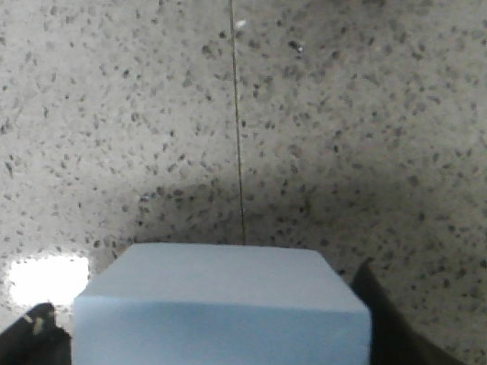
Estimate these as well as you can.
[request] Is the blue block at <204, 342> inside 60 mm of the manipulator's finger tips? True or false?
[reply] true
